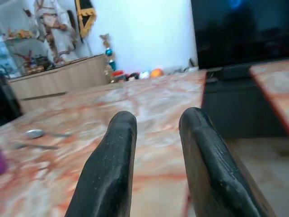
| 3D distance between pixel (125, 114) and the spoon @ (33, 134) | 59.3 cm |
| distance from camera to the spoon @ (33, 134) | 57.2 cm |
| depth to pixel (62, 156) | 43.0 cm |
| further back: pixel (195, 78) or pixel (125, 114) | Pixel (195, 78) |
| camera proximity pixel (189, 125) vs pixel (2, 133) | Pixel (189, 125) |
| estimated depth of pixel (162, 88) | 79.3 cm |
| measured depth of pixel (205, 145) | 6.7 cm |
